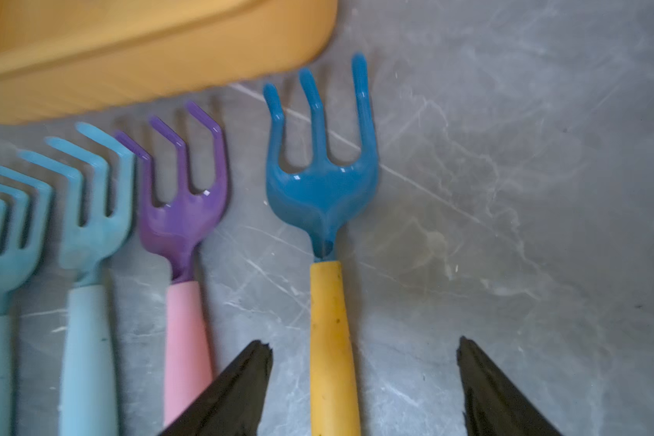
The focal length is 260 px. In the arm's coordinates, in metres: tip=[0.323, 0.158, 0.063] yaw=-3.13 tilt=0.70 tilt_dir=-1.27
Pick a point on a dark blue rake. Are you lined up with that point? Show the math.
Dark blue rake: at (323, 188)
Where the gripper would land, going straight down: (381, 321)
Offset right in the image ~ -0.034 m
Offset up in the image ~ 0.072 m
Image right, in the arm's axes = (cos(yaw), sin(yaw)) = (cos(-3.13), sin(-3.13)) = (-1.000, -0.012)
Image up, in the arm's axes = (-sin(yaw), cos(yaw)) = (0.012, -1.000)
Move = offset right * image right + offset up * image up = -0.034 * (-1.000, -0.012) + 0.072 * (0.012, -1.000) = (0.035, -0.072) m
New position = tip + move = (0.323, 0.158) + (0.035, -0.072) = (0.358, 0.086) m
Distance to move = sqrt(0.035**2 + (-0.072)**2) = 0.080 m
Lined up (within 0.02 m)? 0.080 >= 0.02, so no
